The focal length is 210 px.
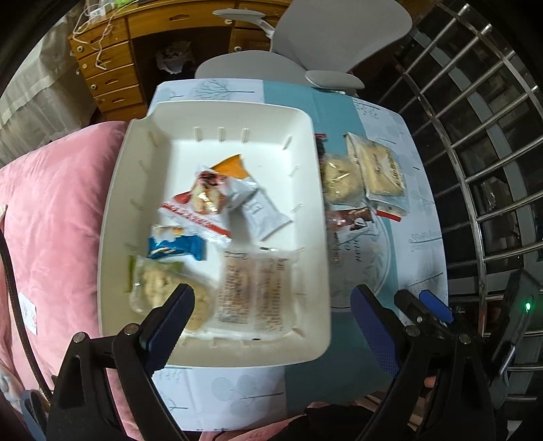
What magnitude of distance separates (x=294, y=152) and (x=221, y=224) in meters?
0.166

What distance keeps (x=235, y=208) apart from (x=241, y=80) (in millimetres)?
298

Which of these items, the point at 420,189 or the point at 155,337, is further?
the point at 420,189

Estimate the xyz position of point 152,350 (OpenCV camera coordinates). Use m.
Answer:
(-0.048, 0.049, 0.065)

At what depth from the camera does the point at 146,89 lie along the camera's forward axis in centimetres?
85.2

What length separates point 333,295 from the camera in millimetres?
296

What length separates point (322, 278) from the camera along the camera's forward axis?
21.3cm

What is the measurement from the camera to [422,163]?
54.9 cm

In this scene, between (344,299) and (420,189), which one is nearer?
(344,299)

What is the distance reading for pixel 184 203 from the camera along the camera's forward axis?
22.3 centimetres

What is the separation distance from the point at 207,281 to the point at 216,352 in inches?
3.74

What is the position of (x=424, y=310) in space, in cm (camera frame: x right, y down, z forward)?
(13.4, 6.9, 13.5)

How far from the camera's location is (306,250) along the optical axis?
256mm

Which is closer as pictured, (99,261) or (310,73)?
(99,261)

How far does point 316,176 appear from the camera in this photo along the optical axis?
0.234 m

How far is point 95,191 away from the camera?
0.371 m

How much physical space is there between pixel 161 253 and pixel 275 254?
0.493 feet
